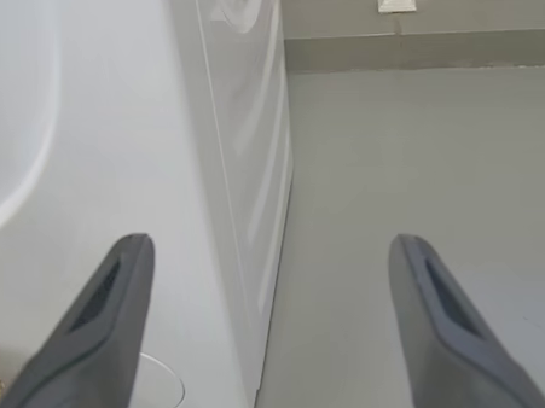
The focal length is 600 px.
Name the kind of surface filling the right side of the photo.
A smooth, plain grey surface.
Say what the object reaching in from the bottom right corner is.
It is a grey gripper finger, pointing up into the picture.
What's the straight distance from the point near (x=109, y=86) over to point (x=244, y=379)?
around 274 millimeters
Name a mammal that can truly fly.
Bats are mammals that can truly fly.
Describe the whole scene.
A large, glossy white object with a moulded, ridged side takes up the left of the view. Beside it is a plain grey surface that meets a darker grey strip near the top. Two grey gripper fingers reach in from the bottom corners.
